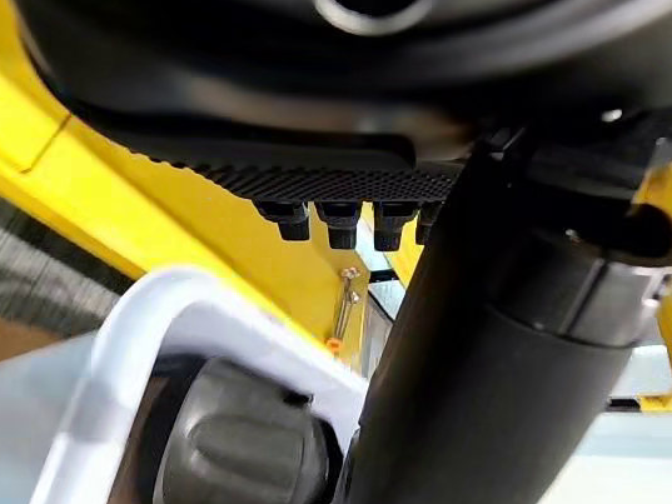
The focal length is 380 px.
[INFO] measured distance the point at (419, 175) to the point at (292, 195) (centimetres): 3.4
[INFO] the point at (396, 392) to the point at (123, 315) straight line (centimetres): 16.8
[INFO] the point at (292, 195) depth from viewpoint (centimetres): 9.9
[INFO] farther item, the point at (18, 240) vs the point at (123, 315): point at (18, 240)
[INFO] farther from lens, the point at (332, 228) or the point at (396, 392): point at (332, 228)
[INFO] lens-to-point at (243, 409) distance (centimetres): 31.0
